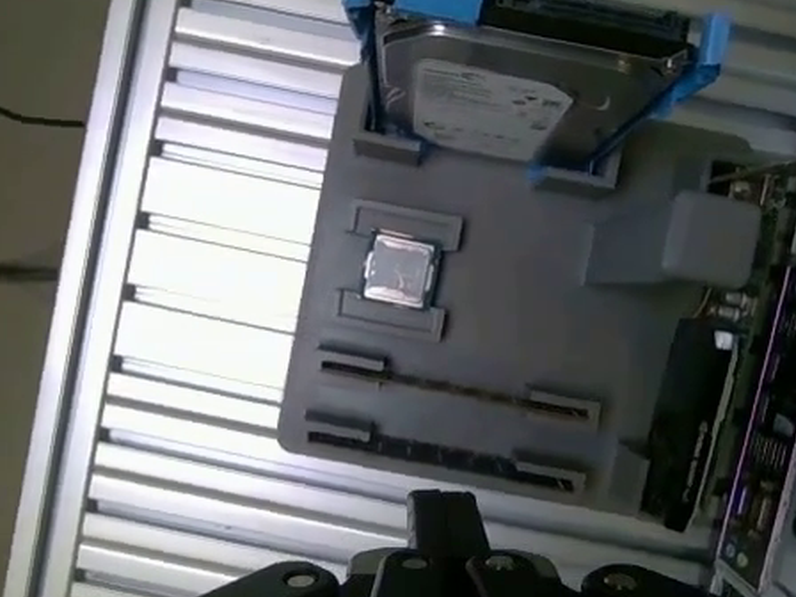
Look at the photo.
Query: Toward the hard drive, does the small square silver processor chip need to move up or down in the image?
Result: up
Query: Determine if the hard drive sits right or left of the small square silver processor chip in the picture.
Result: right
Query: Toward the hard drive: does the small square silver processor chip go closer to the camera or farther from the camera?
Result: closer
